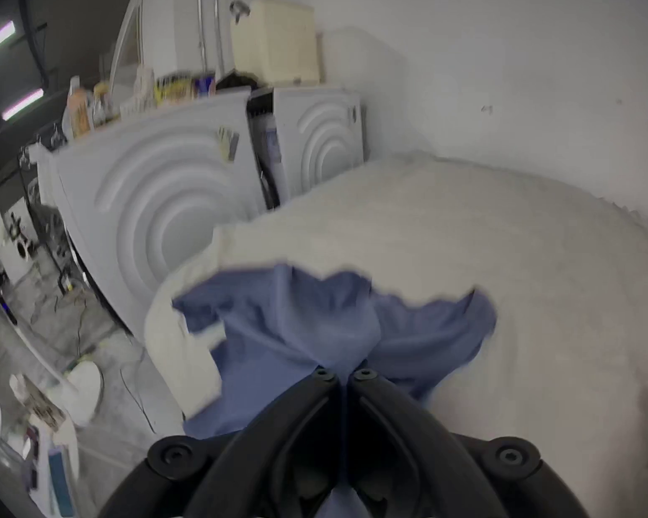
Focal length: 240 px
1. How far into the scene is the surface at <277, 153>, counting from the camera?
29.5 inches
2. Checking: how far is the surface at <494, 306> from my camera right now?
10.5 inches
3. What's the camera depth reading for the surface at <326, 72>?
44.2 inches
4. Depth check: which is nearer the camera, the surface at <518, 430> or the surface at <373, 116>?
The surface at <518, 430>
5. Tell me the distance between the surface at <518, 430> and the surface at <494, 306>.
6.7 inches
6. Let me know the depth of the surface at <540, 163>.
27.2 inches
